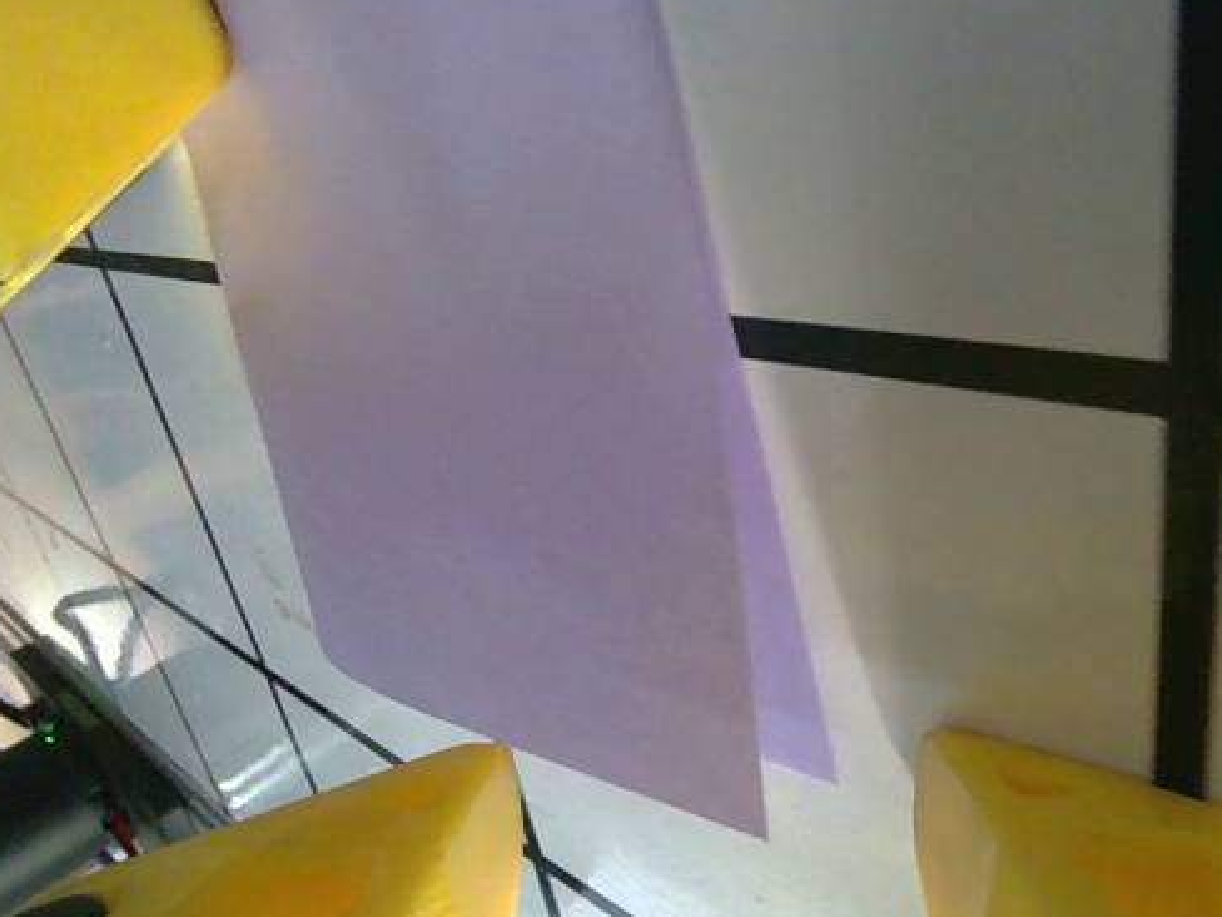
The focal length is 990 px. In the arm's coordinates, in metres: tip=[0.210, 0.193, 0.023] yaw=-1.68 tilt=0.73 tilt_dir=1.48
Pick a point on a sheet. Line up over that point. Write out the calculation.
Sheet: at (479, 291)
Going straight down, the gripper lands at: (801, 708)
Offset right in the picture ≈ -0.043 m
Offset up in the picture ≈ 0.037 m
Picture right, in the arm's axes = (cos(yaw), sin(yaw)) = (cos(-1.68), sin(-1.68)) = (-0.109, -0.994)
Picture up, in the arm's axes = (-sin(yaw), cos(yaw)) = (0.994, -0.109)
Move = offset right × picture right + offset up × picture up = -0.043 × (-0.109, -0.994) + 0.037 × (0.994, -0.109) = (0.041, 0.039) m
Goal = tip + move = (0.210, 0.193) + (0.041, 0.039) = (0.251, 0.232) m
Distance to move = √(0.041² + 0.039²) = 0.057 m
Lined up already (within 0.02 m)? 0.057 ≥ 0.02, so no
